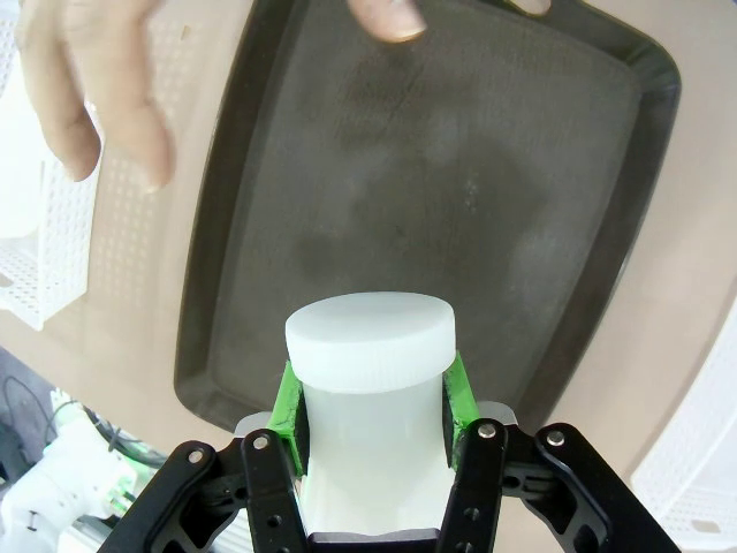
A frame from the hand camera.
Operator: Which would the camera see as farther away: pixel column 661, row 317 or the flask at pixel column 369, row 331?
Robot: Pixel column 661, row 317.
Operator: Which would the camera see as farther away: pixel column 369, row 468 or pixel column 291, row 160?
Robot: Pixel column 291, row 160.
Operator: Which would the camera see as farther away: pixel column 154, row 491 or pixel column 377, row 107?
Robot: Pixel column 377, row 107.
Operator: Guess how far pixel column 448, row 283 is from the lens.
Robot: 289 mm.
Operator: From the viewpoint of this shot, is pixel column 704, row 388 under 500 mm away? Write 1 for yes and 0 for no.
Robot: 1
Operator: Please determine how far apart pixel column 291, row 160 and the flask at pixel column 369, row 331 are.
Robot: 192 mm.
